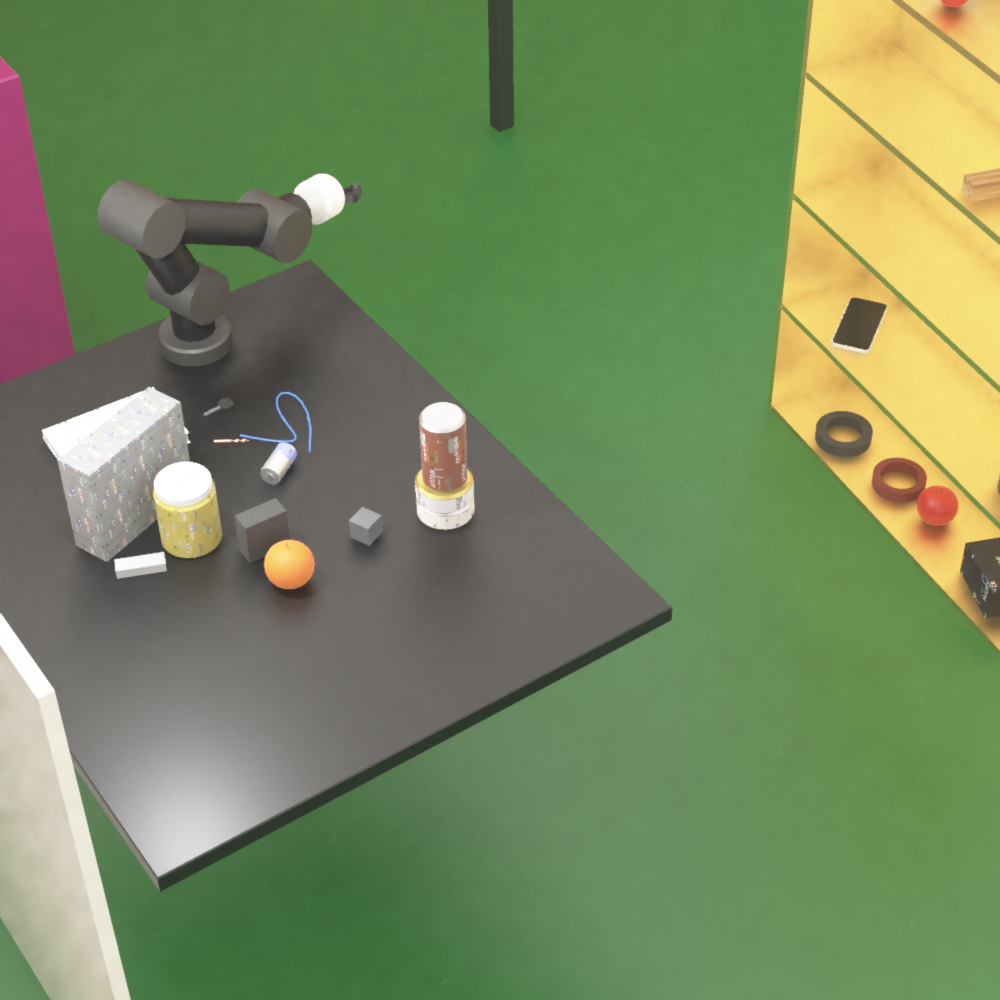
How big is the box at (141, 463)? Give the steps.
True size ≈ 21.0 cm
Edge pixels: (71, 519), (184, 429)
Size in the image = √((184 - 71)² + (519 - 429)²) = 144 px
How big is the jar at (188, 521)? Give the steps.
True size ≈ 13.7 cm
Edge pixels: (179, 463), (195, 556)
Size in the image = √((195 - 179)² + (556 - 463)²) = 94 px
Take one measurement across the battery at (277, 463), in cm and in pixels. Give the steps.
True size ≈ 6.9 cm
Edge pixels: (266, 481), (290, 445)
Size in the image = √((290 - 266)² + (481 - 445)²) = 43 px
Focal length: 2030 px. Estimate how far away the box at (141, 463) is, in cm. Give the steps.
Depth = focal length × true size / size in the image = 2030 × 21.0 / 144 = 296.0 cm
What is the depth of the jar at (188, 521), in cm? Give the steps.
Depth = focal length × true size / size in the image = 2030 × 13.7 / 94 = 295.9 cm
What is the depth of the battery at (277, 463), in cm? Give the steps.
Depth = focal length × true size / size in the image = 2030 × 6.9 / 43 = 325.7 cm
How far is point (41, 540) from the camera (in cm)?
299.5
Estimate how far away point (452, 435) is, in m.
2.88
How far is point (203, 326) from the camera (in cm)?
326.0
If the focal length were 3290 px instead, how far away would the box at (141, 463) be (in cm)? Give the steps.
Depth = focal length × true size / size in the image = 3290 × 21.0 / 144 = 479.8 cm
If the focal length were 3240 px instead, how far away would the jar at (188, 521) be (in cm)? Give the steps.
Depth = focal length × true size / size in the image = 3240 × 13.7 / 94 = 472.2 cm
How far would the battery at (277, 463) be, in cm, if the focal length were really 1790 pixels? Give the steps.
Depth = focal length × true size / size in the image = 1790 × 6.9 / 43 = 287.2 cm
